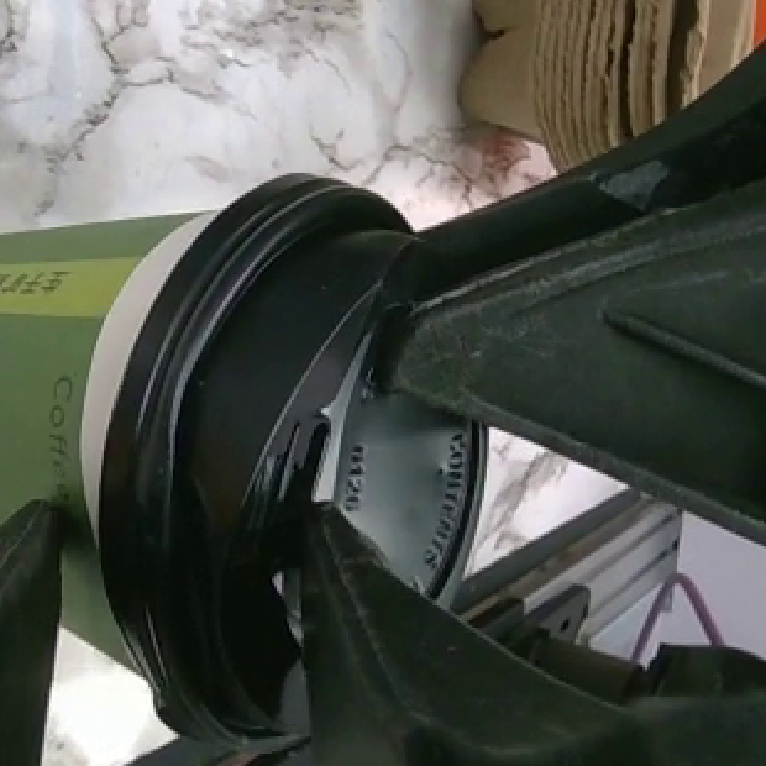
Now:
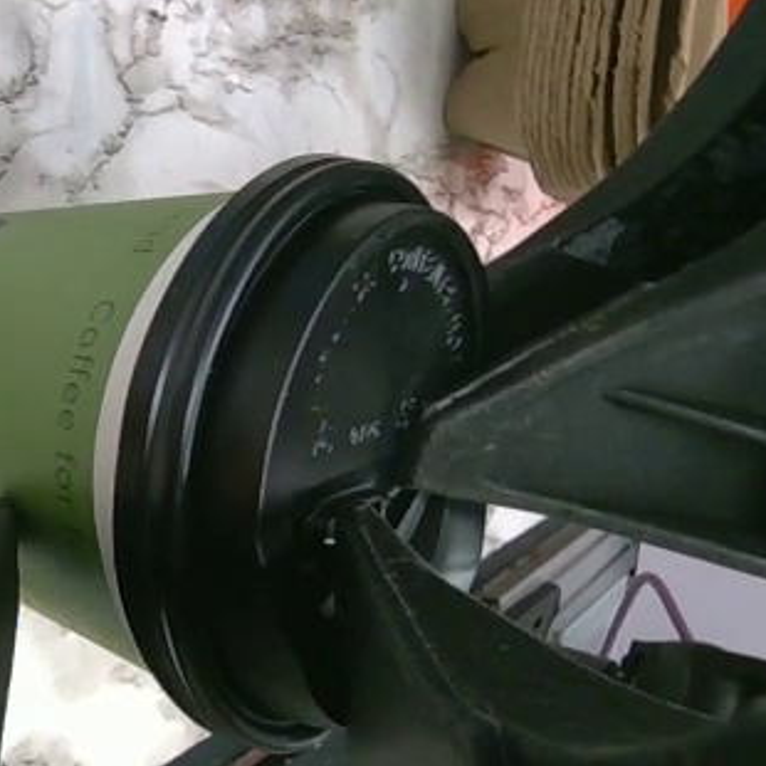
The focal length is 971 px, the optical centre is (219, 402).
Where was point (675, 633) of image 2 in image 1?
[706, 638]
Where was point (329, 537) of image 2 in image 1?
moved
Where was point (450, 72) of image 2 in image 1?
[465, 54]
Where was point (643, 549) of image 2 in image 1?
[678, 549]
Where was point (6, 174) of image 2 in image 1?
out of view
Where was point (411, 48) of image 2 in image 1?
[422, 28]
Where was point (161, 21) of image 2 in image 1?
out of view
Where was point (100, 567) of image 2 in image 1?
moved
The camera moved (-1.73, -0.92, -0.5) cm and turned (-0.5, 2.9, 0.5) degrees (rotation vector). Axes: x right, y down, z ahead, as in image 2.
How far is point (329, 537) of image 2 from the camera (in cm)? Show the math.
Same point in image 1: it moved, so can't triangulate
Estimated depth: about 13.5 cm
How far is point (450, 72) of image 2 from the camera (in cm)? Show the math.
Same point in image 1: (465, 54)
Lens distortion: small
Corrected for the turn = (465, 54) rotated by (0.5, -2.9, -0.5) degrees = (411, 47)
Disparity in x = 411 - 450 = -39 px
Pixels from centre = 411 - 219 = 192 px
Depth = (focal length * move right - pixels from centre * move ahead) / disparity = (971 * (-1.73) - 192 * (-0.5)) / (-39) = (-1679.83 - (-96)) / (-39) = -1583.83 / (-39) = 40.6 cm
